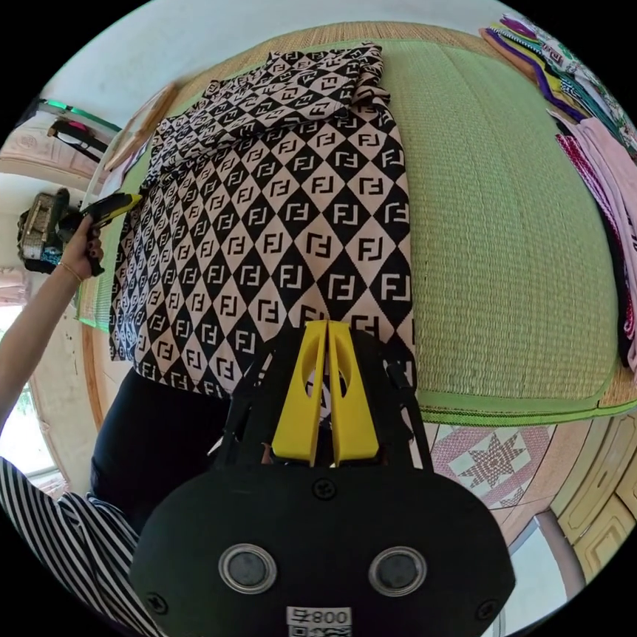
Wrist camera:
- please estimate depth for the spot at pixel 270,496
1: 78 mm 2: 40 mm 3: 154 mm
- 2
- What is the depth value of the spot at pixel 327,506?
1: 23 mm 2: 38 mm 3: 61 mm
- 2
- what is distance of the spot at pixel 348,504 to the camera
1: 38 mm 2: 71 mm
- 1
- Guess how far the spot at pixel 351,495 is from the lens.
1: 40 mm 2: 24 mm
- 1
